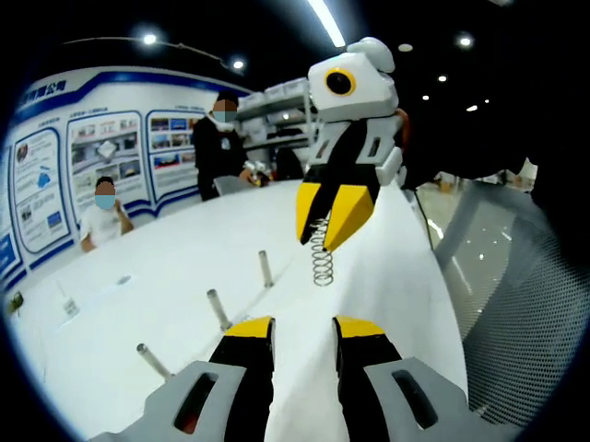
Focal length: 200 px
Is the camera closer to point 232,178 than to point 366,151? (yes/no) Answer: no
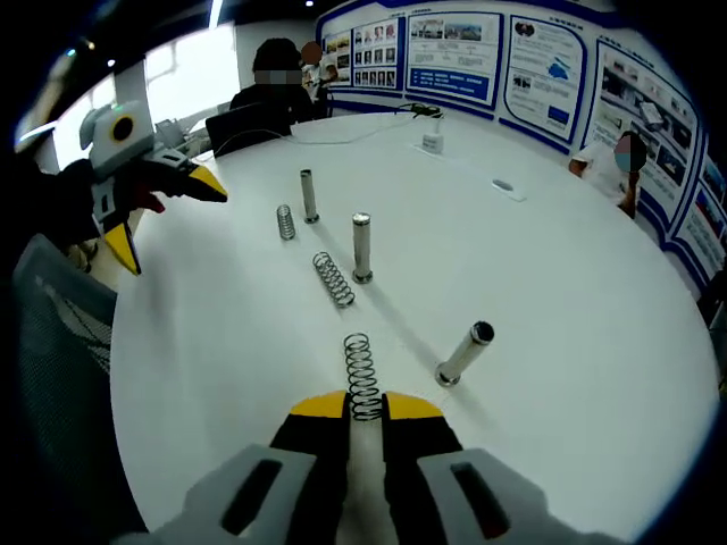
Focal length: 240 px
Is the camera closer to point 300,135 than to point 487,239? (yes/no) Answer: no
